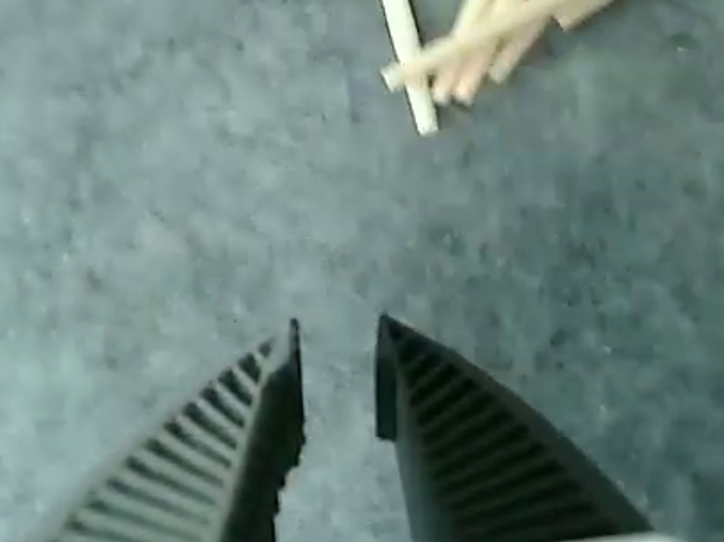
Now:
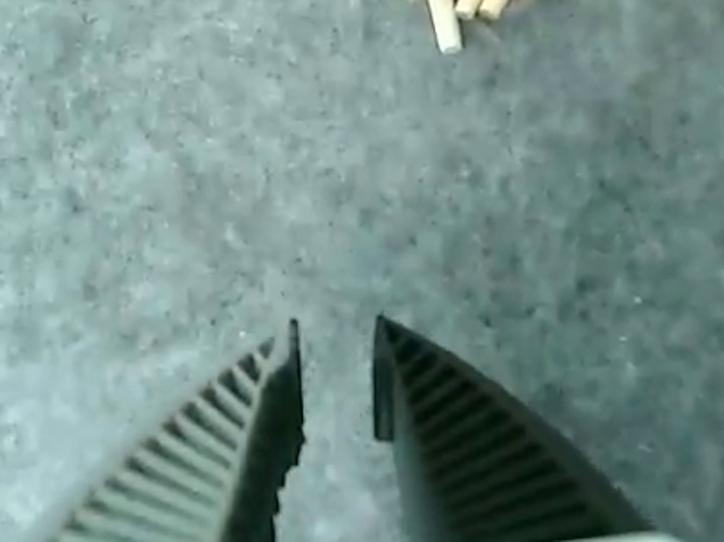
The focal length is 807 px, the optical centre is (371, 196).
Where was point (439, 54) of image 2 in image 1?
[418, 136]
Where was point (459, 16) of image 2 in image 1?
[435, 103]
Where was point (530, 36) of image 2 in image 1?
[500, 118]
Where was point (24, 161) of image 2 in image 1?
[47, 246]
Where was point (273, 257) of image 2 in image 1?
[277, 324]
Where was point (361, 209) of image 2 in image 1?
[355, 277]
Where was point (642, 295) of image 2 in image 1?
[612, 344]
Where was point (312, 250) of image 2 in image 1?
[313, 316]
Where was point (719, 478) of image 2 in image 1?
[691, 512]
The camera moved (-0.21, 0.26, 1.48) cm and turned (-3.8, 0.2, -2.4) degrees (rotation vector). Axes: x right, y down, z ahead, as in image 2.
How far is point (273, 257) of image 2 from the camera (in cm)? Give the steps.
Match in image 1: (277, 324)
Lens distortion: small
Without the rotation = (277, 324) rotated by (3.8, -0.2, 2.4) degrees = (271, 266)
Disparity in y = 266 - 257 = 9 px, too small to triangulate
Estimated depth ~ 13.6 cm
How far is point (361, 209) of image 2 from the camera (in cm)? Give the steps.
Match in image 1: (355, 277)
Lens distortion: small
Without the rotation = (355, 277) rotated by (3.8, -0.2, 2.4) degrees = (350, 222)
Disparity in y = 222 - 209 = 13 px
Pixels from centre = 222 - 196 = 26 px
Depth = (focal length * move down - pixels from centre * move ahead) / disparity = (807 * 0.26 - 26 * 1.48) / 13 = (209.82 - 38.48) / 13 = 171.34 / 13 = 13.2 cm
